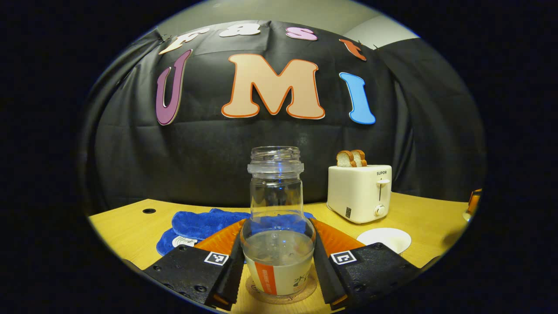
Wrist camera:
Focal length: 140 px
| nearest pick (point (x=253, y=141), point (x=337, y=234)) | point (x=337, y=234) |
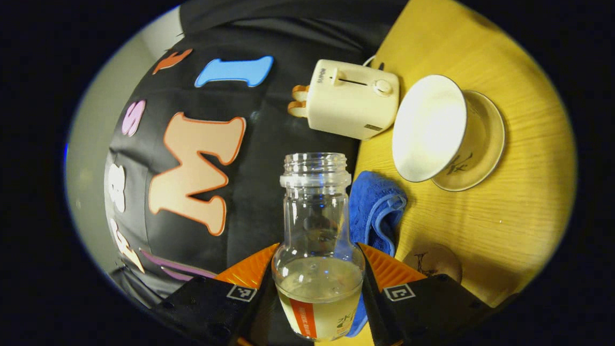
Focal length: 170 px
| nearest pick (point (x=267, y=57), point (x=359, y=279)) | point (x=359, y=279) |
